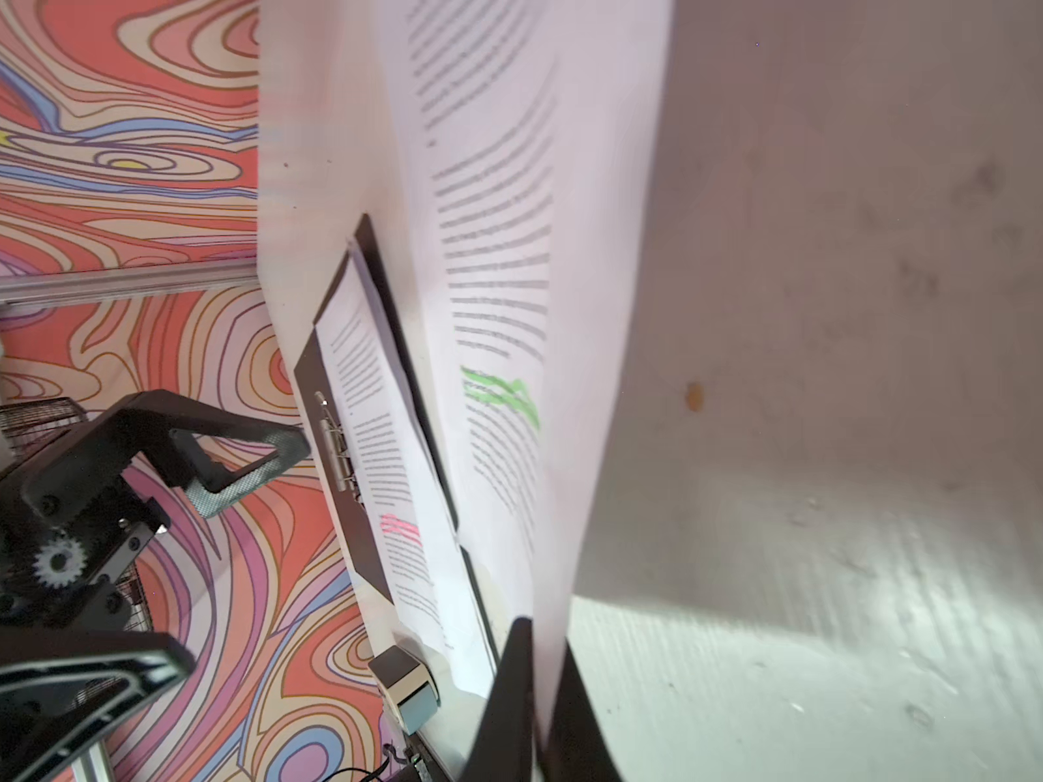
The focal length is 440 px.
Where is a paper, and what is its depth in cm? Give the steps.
Pixel: (404, 500)
Endpoints: (338, 287), (461, 688)
Size in the image = √((461 - 338)² + (688 - 287)²) = 419 px
True size ≈ 32.1 cm
Depth = focal length × true size / size in the image = 440 × 32.1 / 419 = 33.7 cm
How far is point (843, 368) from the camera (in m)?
0.087
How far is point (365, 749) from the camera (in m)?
0.786
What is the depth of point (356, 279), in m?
0.313
